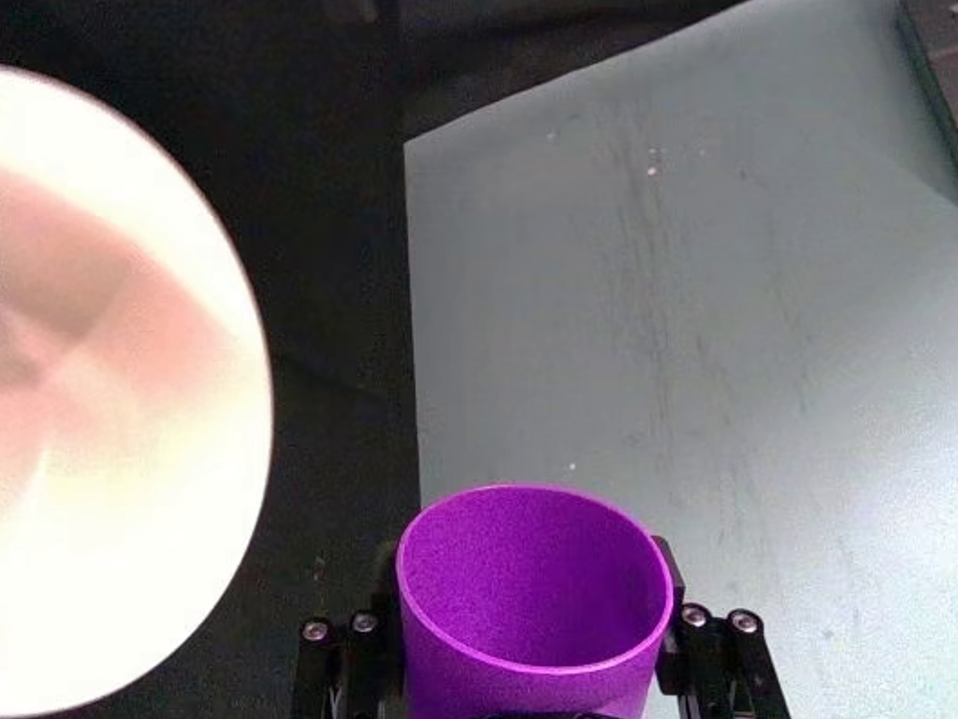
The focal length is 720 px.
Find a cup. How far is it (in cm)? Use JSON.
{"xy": [528, 603], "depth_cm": 16.0}
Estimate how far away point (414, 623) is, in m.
0.12
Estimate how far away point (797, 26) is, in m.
0.83
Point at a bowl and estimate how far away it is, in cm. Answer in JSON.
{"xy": [58, 394], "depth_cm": 21.8}
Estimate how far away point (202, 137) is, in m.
0.35
